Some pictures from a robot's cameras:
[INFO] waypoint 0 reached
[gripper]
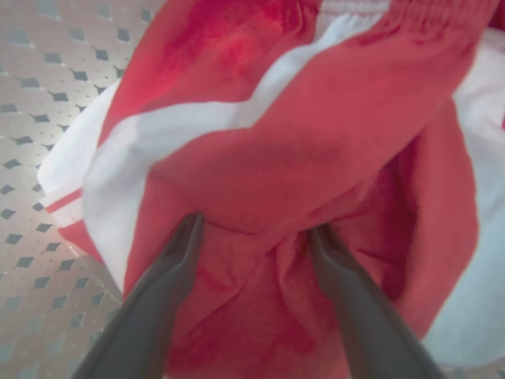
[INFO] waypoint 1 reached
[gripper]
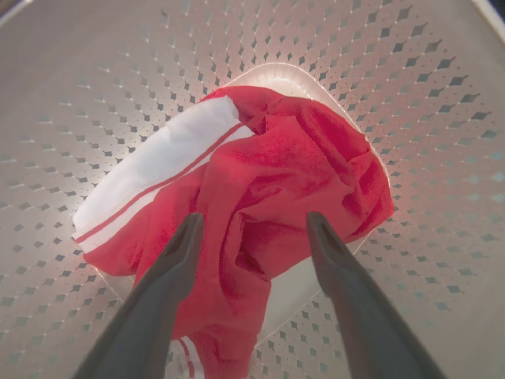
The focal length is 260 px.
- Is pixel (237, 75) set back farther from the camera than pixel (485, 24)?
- yes
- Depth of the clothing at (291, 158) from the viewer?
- roughly 0.160 m
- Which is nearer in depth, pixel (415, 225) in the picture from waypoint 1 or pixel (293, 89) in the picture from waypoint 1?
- pixel (415, 225) in the picture from waypoint 1
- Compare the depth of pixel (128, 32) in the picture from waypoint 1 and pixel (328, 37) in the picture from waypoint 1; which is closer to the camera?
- pixel (128, 32) in the picture from waypoint 1
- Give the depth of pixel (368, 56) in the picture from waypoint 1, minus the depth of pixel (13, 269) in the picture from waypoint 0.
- 0.026 m
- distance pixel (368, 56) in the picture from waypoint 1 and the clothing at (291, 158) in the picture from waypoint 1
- roughly 0.080 m
